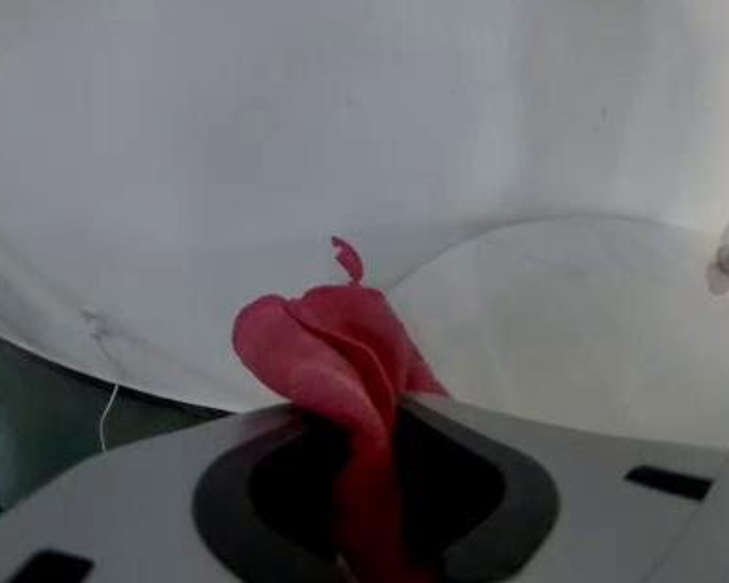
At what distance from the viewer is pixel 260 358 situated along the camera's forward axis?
0.096 meters

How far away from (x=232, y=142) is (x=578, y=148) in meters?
0.430

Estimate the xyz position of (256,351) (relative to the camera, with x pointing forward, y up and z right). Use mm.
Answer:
(97, -22, -38)

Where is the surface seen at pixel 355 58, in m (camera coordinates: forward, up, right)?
(0.228, 0.235, -0.009)

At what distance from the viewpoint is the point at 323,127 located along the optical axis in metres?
0.275

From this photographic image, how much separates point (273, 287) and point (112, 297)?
0.356 metres

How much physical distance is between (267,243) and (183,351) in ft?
1.172

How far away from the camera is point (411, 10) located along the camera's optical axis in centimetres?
19.5

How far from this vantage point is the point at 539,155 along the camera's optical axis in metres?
0.288

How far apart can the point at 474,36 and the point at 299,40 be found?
0.181 meters

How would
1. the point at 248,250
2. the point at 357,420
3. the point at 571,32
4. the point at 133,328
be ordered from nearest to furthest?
the point at 357,420 < the point at 571,32 < the point at 248,250 < the point at 133,328

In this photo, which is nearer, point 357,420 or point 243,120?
point 357,420

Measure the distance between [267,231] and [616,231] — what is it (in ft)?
1.543

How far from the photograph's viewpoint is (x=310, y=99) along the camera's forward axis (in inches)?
10.04

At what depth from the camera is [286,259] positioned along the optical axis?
0.388m

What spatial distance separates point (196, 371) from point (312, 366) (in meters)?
0.634

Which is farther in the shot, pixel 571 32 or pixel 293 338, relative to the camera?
pixel 571 32

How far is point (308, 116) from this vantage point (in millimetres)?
266

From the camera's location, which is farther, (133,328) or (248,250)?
(133,328)

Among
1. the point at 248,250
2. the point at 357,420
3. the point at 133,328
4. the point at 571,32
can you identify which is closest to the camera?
the point at 357,420

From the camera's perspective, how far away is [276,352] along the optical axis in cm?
9.3

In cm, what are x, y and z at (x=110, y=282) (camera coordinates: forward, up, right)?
(42.2, 0.6, -47.4)

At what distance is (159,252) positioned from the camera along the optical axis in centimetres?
38.1
